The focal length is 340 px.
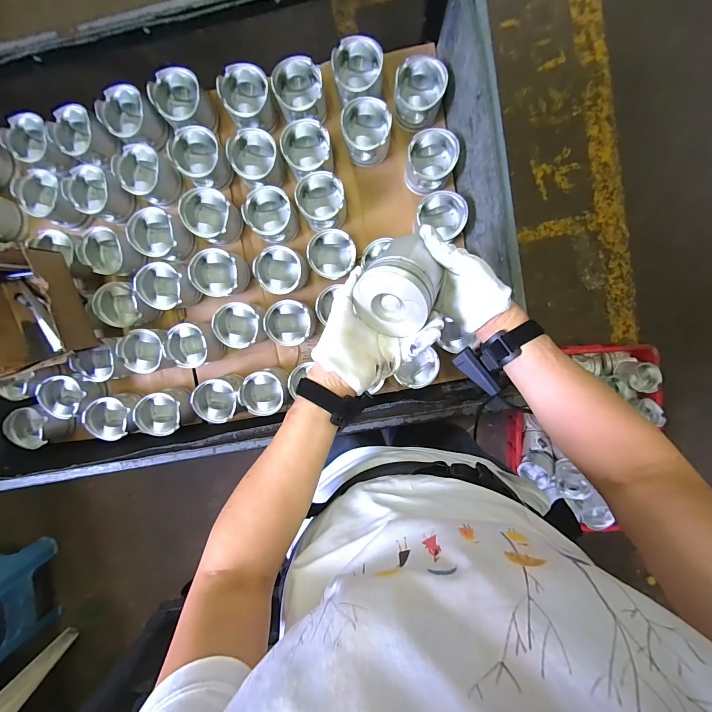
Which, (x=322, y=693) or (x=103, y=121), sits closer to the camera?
(x=322, y=693)

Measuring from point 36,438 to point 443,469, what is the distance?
2.747 feet

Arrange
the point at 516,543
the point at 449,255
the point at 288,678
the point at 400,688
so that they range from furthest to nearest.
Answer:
the point at 449,255
the point at 516,543
the point at 288,678
the point at 400,688

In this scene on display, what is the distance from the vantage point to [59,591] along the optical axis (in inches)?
53.36

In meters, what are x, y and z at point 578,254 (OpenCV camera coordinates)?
(0.791, -0.360, 1.196)

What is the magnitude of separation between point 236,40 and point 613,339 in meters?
1.637

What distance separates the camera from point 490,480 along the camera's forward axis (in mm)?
362

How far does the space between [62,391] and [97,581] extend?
123.1cm

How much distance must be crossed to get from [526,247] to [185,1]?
1075mm

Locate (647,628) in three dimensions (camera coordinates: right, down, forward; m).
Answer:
(0.147, 0.137, 0.170)

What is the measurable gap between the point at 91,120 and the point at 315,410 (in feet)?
2.418

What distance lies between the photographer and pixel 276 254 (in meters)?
0.655

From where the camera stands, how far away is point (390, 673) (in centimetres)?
16.6

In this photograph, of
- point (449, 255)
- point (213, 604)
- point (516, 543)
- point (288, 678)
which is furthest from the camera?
point (449, 255)

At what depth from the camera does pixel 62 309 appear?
61.2 cm

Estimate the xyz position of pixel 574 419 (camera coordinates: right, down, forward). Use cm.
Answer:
(22.8, 6.6, 35.1)

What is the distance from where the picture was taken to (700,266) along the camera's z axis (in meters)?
1.300

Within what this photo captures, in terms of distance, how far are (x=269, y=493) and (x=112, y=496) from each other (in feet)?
4.925

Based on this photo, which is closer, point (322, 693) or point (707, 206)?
point (322, 693)

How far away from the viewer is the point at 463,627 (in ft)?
0.596

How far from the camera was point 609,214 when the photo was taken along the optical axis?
115.8cm

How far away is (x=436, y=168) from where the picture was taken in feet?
2.118

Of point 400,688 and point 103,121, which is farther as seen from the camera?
point 103,121
